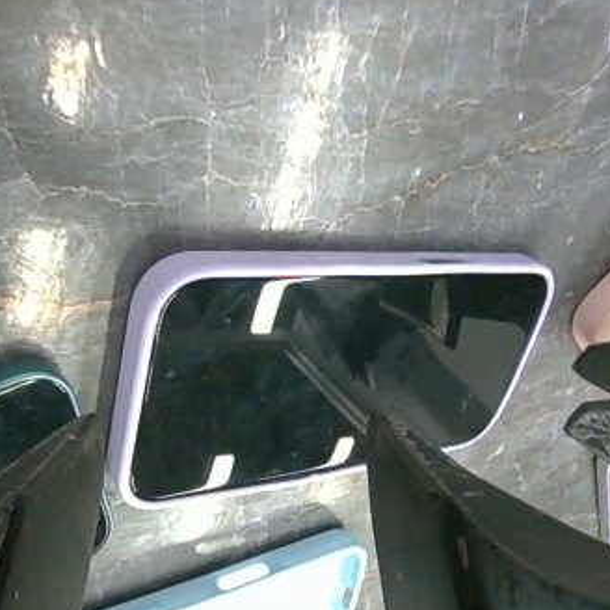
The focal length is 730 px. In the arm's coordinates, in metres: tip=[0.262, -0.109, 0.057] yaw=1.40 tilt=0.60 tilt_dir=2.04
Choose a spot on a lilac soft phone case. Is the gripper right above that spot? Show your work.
Lilac soft phone case: at (183, 268)
Spot straight below the gripper: (157, 342)
Gap right in the image ≈ 0.009 m
Gap up in the image ≈ 0.017 m
Image right, in the arm's axes = (cos(yaw), sin(yaw)) = (cos(1.40), sin(1.40)) = (0.170, 0.985)
Image up, in the arm's axes = (-sin(yaw), cos(yaw)) = (-0.985, 0.170)
Move = gap right × image right + gap up × image up = 0.009 × (0.170, 0.985) + 0.017 × (-0.985, 0.170) = (-0.015, 0.012) m
New position = tip + move = (0.262, -0.109) + (-0.015, 0.012) = (0.247, -0.097) m
Distance to move = √((-0.015)² + 0.012²) = 0.019 m
Lined up (within 0.02 m)? 0.019 < 0.02, so yes
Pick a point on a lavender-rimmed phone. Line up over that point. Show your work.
Lavender-rimmed phone: at (261, 354)
Spot straight below the gripper: (157, 342)
Gap right in the image ≈ 0.031 m
Gap up in the image ≈ -0.014 m
Image right, in the arm's axes = (cos(yaw), sin(yaw)) = (cos(1.40), sin(1.40)) = (0.170, 0.985)
Image up, in the arm's axes = (-sin(yaw), cos(yaw)) = (-0.985, 0.170)
Move = gap right × image right + gap up × image up = 0.031 × (0.170, 0.985) + (-0.014) × (-0.985, 0.170) = (0.019, 0.028) m
New position = tip + move = (0.262, -0.109) + (0.019, 0.028) = (0.281, -0.081) m
Distance to move = √(0.019² + 0.028²) = 0.034 m
Lined up before moving (within 0.02 m)? 0.034 ≥ 0.02, so no
